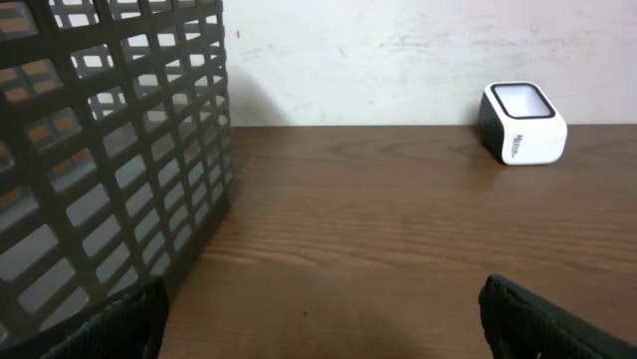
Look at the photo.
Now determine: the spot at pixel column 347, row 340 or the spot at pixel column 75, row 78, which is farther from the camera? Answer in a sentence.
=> It would be the spot at pixel column 347, row 340.
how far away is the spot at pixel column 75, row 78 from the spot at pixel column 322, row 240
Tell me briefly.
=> Roughly 260 mm.
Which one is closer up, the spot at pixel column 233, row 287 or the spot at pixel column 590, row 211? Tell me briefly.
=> Going with the spot at pixel column 233, row 287.
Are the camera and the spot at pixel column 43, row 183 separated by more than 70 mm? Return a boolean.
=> true
